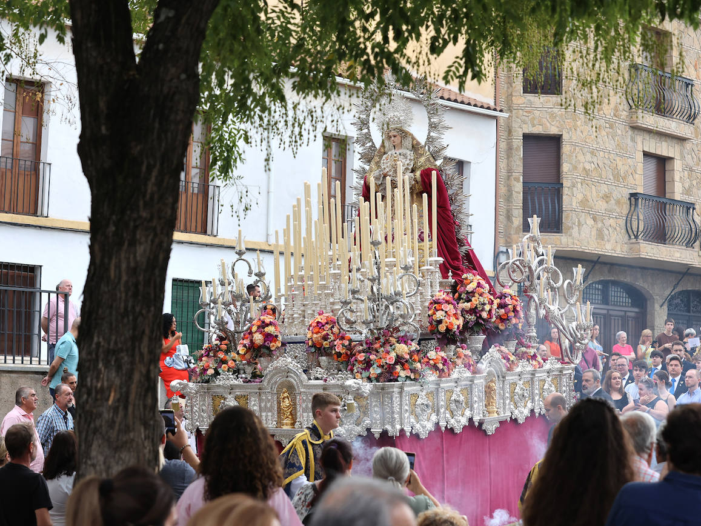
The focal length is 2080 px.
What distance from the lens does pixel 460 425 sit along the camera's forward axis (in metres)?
16.8

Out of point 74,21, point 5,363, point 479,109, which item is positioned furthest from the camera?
point 479,109

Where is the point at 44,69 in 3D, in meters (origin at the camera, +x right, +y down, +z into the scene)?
(-4.37, -2.76, 29.71)

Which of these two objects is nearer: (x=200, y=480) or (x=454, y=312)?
(x=200, y=480)

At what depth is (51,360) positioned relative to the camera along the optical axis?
80.9ft

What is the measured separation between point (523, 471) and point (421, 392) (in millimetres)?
2894

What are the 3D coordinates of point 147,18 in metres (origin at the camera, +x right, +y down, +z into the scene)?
(-1.30, -1.57, 13.33)

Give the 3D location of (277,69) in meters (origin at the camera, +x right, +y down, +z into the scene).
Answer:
(-0.41, -1.10, 11.81)

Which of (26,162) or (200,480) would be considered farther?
(26,162)

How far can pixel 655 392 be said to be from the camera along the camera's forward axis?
68.1 ft

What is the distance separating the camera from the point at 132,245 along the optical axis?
8.12 metres

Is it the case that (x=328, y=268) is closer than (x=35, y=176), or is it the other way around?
(x=328, y=268)

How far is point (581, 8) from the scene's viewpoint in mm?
9154

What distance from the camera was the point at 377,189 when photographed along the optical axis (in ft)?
65.9

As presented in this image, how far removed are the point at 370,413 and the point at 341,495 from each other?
34.8ft

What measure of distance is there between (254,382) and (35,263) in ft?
44.7

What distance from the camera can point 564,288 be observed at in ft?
63.6

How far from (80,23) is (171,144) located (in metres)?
0.64

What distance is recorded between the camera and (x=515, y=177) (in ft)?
134

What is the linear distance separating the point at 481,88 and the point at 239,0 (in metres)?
30.2

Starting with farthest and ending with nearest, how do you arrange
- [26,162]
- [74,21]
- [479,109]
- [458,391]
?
[479,109], [26,162], [458,391], [74,21]

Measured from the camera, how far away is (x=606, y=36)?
1007 centimetres

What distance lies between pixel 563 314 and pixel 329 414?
8222 millimetres
